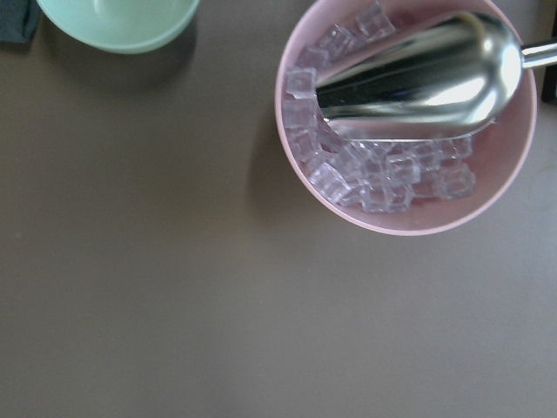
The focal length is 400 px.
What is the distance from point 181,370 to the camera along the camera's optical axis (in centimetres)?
36.8

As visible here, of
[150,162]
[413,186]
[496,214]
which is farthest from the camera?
[496,214]

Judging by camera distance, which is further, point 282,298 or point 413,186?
point 282,298

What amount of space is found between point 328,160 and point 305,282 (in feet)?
0.404

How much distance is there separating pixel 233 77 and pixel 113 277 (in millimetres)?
213

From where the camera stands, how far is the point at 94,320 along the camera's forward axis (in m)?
0.360

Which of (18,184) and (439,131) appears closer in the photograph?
(439,131)

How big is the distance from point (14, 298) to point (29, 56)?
21.4 centimetres

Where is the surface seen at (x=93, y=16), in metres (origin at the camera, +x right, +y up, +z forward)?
(-0.161, 0.166, 0.347)

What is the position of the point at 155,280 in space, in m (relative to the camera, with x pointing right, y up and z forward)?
(-0.113, -0.066, 0.366)

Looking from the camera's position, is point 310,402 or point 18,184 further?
point 310,402

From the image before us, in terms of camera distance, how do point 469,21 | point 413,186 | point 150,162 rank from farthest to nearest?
point 150,162 > point 413,186 > point 469,21

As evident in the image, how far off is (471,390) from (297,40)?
14.45 inches

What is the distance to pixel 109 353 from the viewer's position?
36.1 cm

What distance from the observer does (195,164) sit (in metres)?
0.371

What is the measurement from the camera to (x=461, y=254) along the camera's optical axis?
0.398 metres

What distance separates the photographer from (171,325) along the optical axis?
0.367 metres

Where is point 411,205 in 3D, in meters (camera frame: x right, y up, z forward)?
(0.110, 0.001, 0.337)

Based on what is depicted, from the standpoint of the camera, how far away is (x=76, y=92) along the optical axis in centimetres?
36.0

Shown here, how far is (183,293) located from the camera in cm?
36.8

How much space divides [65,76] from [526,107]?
393 millimetres

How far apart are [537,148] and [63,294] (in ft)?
1.564

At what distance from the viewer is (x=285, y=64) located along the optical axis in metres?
0.297
